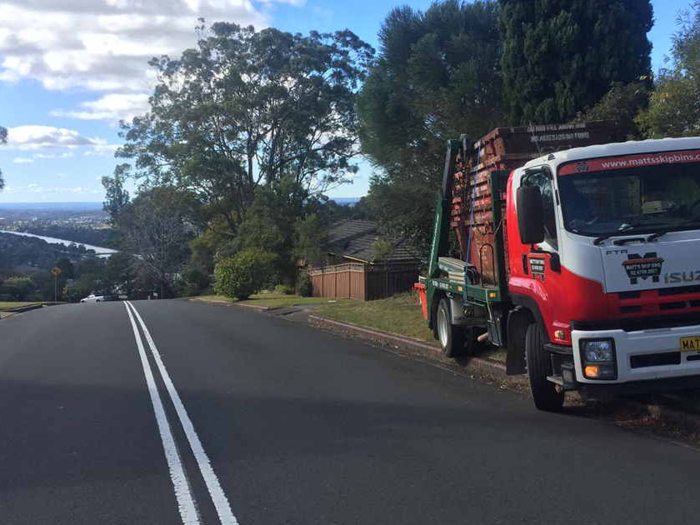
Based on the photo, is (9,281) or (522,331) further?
(9,281)

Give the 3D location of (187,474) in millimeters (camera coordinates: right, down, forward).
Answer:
(-1314, 1715, 6094)

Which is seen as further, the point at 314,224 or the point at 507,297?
the point at 314,224

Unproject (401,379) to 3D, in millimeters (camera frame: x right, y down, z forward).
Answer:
(722, 1644, 10430)

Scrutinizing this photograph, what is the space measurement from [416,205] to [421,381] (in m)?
9.50

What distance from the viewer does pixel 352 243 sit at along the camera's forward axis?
45.8 meters

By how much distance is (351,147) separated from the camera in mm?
51060

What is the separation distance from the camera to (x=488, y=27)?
18.8m

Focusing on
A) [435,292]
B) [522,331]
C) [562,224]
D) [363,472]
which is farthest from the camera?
[435,292]

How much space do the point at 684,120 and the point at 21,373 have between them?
35.6 ft

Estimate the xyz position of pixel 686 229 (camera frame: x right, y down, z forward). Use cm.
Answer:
(317, -31, 686)

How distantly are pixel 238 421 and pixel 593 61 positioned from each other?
1135 cm

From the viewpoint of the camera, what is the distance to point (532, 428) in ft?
23.9

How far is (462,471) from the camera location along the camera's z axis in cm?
593

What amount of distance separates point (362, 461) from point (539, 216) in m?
2.90

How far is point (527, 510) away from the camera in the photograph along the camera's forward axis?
501 centimetres

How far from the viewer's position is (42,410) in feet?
28.9

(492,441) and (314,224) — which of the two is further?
(314,224)

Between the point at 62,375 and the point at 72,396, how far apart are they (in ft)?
6.27

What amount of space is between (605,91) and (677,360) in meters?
10.2

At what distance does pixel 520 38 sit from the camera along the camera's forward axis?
1630cm

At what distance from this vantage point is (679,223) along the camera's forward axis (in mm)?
6898

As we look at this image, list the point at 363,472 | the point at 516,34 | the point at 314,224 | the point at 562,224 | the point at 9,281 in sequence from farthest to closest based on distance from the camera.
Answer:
the point at 9,281 > the point at 314,224 > the point at 516,34 > the point at 562,224 > the point at 363,472
